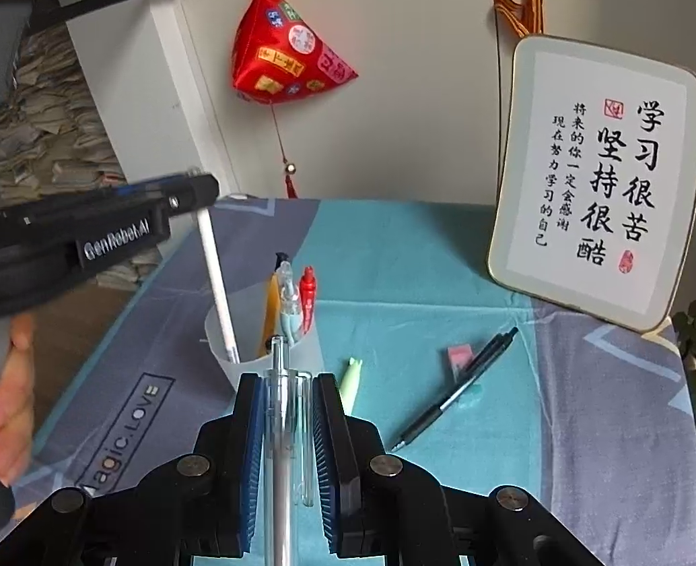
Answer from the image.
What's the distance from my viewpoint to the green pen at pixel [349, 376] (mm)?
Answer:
327 mm
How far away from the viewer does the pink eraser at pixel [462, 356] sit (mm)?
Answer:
326 mm
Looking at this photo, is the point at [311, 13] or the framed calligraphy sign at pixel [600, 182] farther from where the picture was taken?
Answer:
the point at [311, 13]
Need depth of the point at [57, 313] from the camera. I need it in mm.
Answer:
1237 mm
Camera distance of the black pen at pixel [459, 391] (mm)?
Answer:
297 mm
